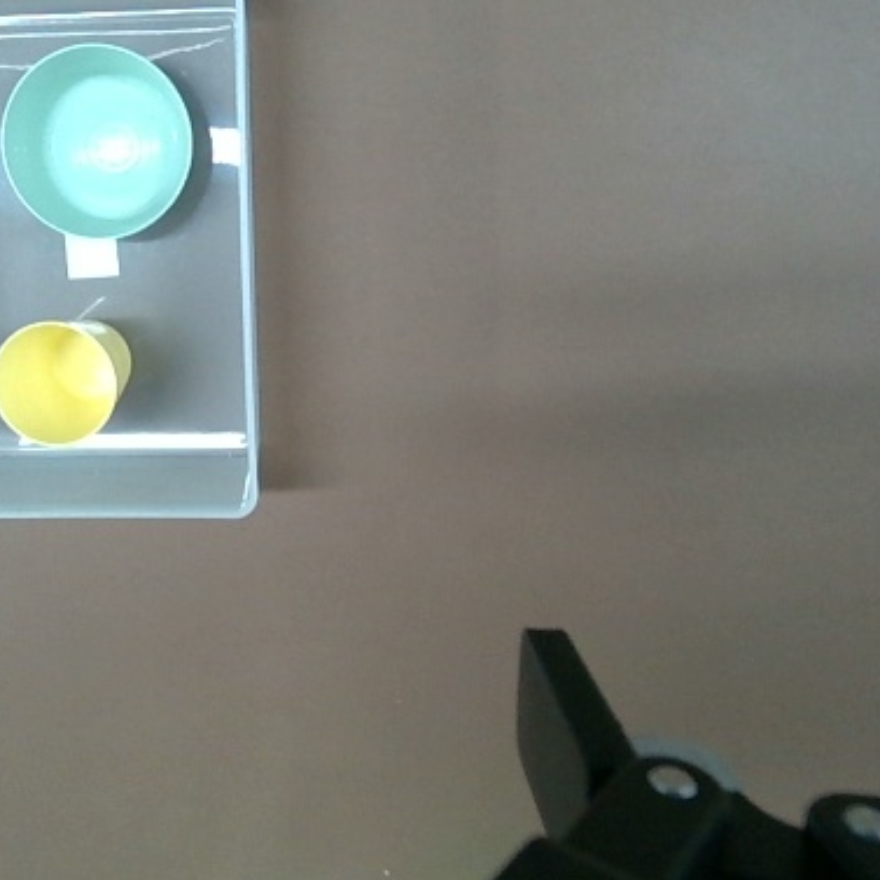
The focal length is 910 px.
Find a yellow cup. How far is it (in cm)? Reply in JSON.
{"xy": [54, 383], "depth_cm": 57.1}
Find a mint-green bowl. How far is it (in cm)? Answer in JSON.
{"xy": [99, 143], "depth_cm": 60.2}
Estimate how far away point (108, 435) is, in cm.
63.0
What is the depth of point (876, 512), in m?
0.61
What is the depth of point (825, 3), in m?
0.57
